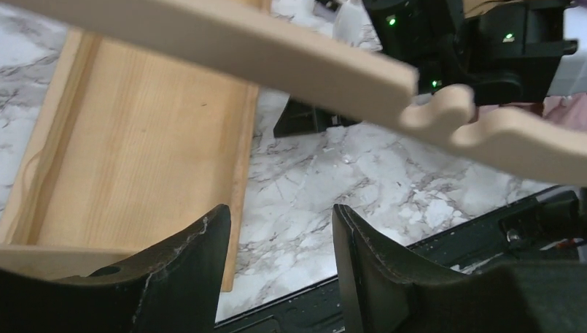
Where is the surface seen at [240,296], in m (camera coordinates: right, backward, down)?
(-0.067, -0.399, 0.165)

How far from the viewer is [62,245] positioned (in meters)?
0.362

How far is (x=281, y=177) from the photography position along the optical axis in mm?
455

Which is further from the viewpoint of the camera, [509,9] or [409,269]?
[509,9]

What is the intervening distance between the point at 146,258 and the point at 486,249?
56.8cm

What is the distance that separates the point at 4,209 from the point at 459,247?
2.017 ft

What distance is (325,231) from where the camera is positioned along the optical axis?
45.1 cm

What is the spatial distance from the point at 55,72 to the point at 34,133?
0.270ft

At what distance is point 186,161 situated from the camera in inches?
16.83

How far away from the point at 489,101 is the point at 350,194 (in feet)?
0.791

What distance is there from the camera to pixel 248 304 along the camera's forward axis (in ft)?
1.309

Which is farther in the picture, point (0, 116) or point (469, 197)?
point (469, 197)

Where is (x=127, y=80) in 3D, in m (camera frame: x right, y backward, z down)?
(-0.225, -0.432, -0.117)

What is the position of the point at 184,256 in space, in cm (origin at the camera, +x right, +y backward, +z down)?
(-3.0, -8.6, 2.5)

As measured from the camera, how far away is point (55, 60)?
0.416 meters

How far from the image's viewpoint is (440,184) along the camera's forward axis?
0.524 metres

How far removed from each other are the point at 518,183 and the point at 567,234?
0.109 m

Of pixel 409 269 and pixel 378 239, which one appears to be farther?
pixel 378 239

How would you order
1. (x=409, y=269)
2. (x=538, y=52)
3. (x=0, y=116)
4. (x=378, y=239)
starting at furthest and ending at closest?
(x=0, y=116) > (x=538, y=52) > (x=378, y=239) > (x=409, y=269)

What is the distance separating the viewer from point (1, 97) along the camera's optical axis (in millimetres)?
388

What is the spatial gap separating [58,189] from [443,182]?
0.554 metres

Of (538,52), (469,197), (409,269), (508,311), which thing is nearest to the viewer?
(508,311)

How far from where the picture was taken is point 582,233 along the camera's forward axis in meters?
0.473
